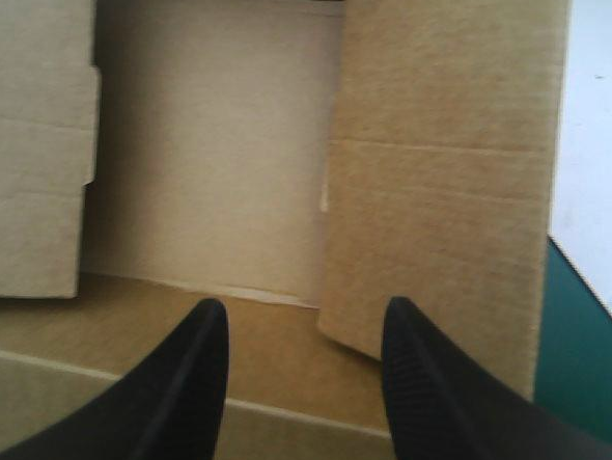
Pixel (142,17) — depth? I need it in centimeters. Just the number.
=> 31.0
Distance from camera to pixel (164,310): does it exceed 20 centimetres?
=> Yep
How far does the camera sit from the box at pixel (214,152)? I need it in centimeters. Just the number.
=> 30.7
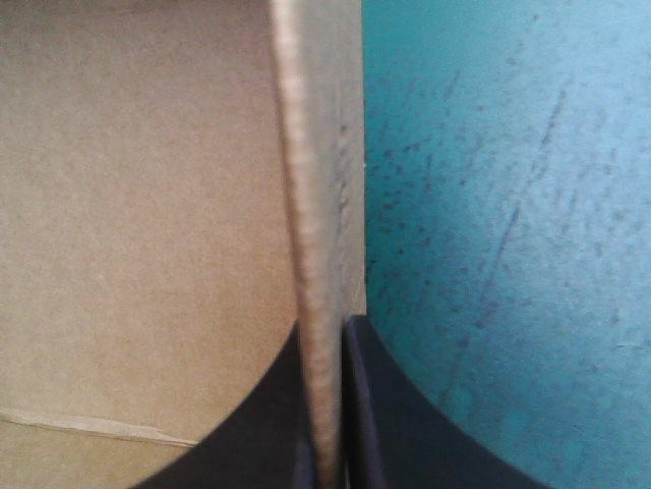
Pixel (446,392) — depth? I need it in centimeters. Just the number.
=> 21.6
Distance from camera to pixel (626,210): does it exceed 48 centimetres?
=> Nope
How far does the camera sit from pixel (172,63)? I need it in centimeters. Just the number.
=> 16.6
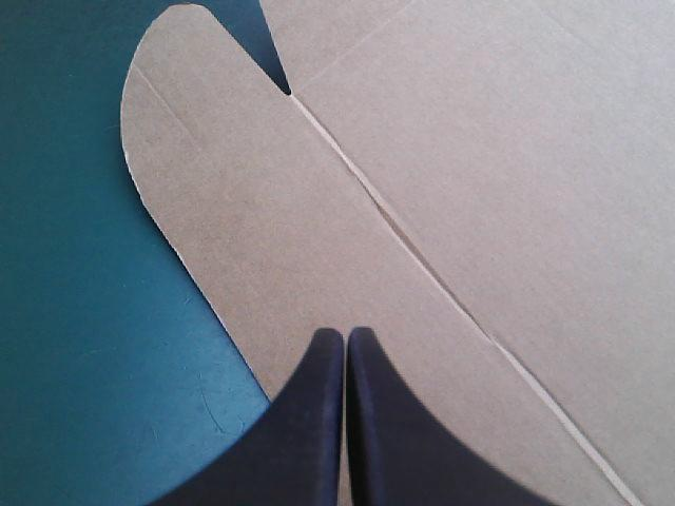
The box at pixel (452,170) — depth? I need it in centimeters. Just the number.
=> 27.2
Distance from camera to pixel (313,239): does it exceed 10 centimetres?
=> Yep
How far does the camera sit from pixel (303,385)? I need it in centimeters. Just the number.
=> 9.1
